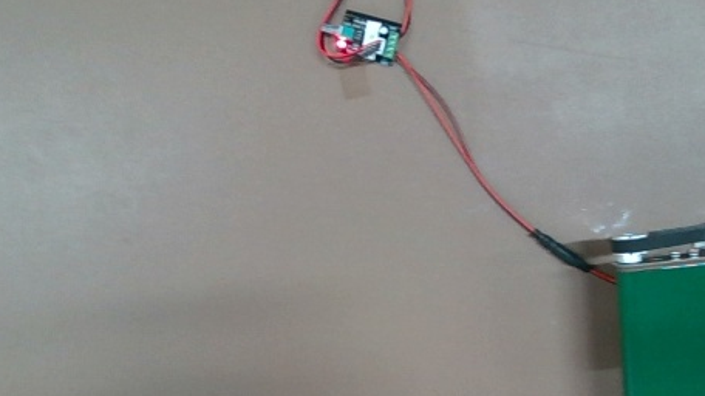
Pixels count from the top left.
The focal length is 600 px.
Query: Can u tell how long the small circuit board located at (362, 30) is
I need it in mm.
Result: roughly 61 mm
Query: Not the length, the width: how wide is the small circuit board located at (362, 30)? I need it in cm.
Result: roughly 3.2 cm
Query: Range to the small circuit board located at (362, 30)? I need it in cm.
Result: roughly 49.7 cm
